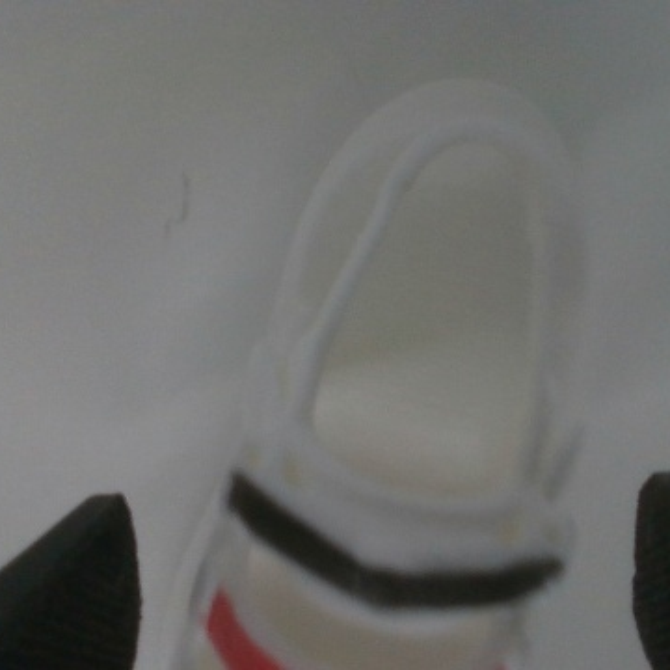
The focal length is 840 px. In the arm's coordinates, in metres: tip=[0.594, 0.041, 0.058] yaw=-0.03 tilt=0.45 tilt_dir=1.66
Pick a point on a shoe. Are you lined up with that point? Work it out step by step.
Shoe: pixel (415, 410)
Going straight down, the gripper lands at: (396, 541)
Error right in the picture ≈ 0.003 m
Error up in the picture ≈ 0.018 m
Picture right, in the arm's axes = (cos(yaw), sin(yaw)) = (cos(-0.03), sin(-0.03)) = (1.000, -0.030)
Picture up, in the arm's axes = (-sin(yaw), cos(yaw)) = (0.030, 1.000)
Move = error right × picture right + error up × picture up = 0.003 × (1.000, -0.030) + 0.018 × (0.030, 1.000) = (0.004, 0.018) m
New position = tip + move = (0.594, 0.041) + (0.004, 0.018) = (0.598, 0.059) m
Length of the move = √(0.004² + 0.018²) = 0.018 m
Lined up (within 0.02 m)? 0.018 < 0.02, so yes
